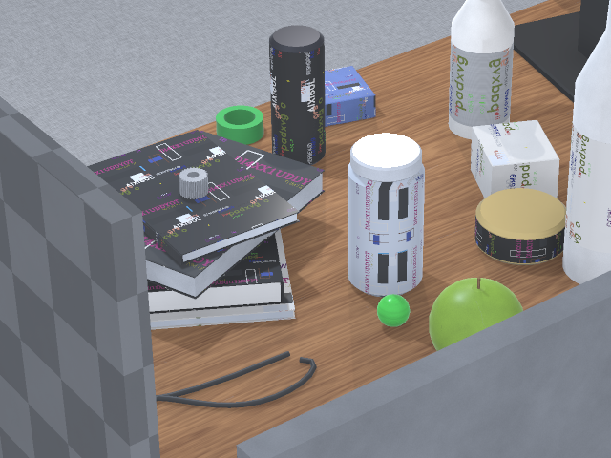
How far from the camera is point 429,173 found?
1843 millimetres

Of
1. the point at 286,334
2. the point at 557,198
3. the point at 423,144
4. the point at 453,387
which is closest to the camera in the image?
the point at 453,387

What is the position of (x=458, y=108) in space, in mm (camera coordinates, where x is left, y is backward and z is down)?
(-154, -1886, -121)

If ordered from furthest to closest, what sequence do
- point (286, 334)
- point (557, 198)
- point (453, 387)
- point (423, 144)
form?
point (423, 144), point (557, 198), point (286, 334), point (453, 387)

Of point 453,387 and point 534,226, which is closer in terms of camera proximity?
point 453,387

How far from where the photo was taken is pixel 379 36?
353.9cm

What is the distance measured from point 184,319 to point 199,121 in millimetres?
1673

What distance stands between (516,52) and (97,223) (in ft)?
3.574

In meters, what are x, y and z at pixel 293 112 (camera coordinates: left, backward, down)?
(0.012, -1.817, -0.113)

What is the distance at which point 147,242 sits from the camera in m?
1.644

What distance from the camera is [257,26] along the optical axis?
3583 mm

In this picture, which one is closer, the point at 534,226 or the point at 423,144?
the point at 534,226

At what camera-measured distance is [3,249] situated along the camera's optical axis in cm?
117.1

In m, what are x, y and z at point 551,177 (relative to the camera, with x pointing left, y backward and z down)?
(-0.232, -1.776, -0.048)

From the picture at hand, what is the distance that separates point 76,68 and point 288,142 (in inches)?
66.03

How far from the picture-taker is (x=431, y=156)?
1871mm

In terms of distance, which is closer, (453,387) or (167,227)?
(453,387)

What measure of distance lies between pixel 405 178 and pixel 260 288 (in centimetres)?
16.0

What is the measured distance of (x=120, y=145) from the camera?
126.52 inches

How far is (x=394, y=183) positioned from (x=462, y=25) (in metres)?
0.299

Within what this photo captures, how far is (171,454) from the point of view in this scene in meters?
1.490

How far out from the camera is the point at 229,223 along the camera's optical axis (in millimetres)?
1648

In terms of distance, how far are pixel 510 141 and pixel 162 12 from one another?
193.2 cm
